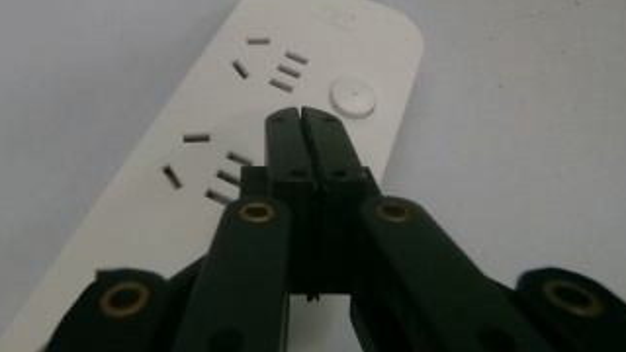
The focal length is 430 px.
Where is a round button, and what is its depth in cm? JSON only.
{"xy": [353, 94], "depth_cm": 13.3}
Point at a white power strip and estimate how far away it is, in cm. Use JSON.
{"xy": [312, 47], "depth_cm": 14.4}
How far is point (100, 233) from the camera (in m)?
0.11
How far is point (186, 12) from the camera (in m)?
0.19
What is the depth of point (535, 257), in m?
0.14
